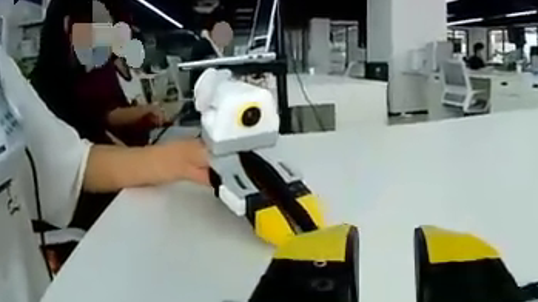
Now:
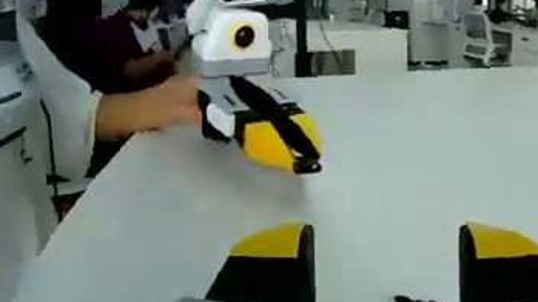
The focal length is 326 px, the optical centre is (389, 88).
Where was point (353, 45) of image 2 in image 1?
[333, 99]
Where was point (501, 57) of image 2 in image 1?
[481, 103]
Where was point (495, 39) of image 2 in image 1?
[474, 85]
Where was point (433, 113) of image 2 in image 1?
[416, 165]
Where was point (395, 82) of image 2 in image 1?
[378, 136]
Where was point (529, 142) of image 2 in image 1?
[508, 188]
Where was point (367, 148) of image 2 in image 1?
[353, 202]
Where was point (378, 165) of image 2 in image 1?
[364, 218]
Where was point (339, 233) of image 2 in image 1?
hidden
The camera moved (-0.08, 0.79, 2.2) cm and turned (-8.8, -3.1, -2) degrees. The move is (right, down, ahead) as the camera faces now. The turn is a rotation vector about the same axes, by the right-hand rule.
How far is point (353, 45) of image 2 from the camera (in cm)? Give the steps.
Same point in image 1: (333, 99)
Lens distortion: small
Corrected for the turn = (333, 99) rotated by (8.8, 3.1, 2) degrees = (351, 47)
Shift in x = 351 - 353 = -2 px, too small to triangulate
Depth ~ 219.6 cm
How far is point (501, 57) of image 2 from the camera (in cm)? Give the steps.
Same point in image 1: (481, 103)
Lens distortion: too large to triangulate
Depth ~ 334.4 cm
